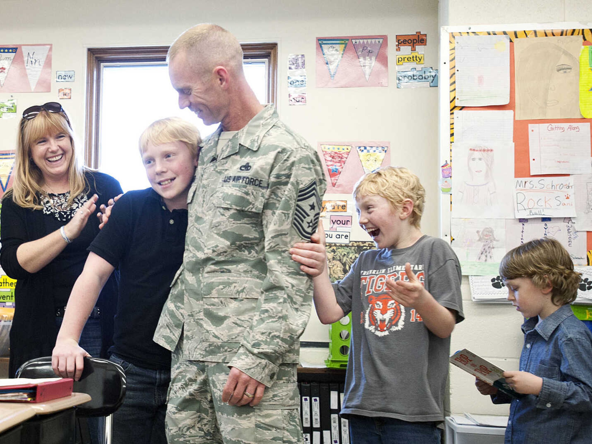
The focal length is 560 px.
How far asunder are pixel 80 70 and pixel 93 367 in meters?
2.46

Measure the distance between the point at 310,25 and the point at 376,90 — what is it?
0.53 meters

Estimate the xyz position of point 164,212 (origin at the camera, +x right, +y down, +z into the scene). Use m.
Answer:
(-0.37, -0.03, 1.59)

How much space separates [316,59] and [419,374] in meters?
2.07

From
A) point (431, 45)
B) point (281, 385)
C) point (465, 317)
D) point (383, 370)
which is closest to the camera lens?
point (281, 385)

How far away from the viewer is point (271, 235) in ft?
4.17

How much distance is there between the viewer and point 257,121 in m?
1.40

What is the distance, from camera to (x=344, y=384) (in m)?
2.49

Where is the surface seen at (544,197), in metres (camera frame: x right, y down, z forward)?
(1.16, -0.11, 2.62)

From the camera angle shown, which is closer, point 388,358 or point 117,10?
point 388,358

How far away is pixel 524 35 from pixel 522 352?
160 cm

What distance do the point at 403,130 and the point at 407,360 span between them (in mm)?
1754

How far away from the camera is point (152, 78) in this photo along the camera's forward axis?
3.46 meters

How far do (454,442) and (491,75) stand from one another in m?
1.70

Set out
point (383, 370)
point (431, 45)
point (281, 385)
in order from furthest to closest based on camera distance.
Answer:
point (431, 45) → point (383, 370) → point (281, 385)

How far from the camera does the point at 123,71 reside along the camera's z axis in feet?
11.3

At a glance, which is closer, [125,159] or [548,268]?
[548,268]

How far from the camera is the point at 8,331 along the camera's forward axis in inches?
116

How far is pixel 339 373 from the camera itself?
8.69ft

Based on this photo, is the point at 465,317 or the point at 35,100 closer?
the point at 465,317

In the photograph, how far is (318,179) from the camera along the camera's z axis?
4.52ft

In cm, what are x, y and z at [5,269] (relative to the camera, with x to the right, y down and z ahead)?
(-98, 16, 192)

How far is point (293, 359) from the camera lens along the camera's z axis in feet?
4.20
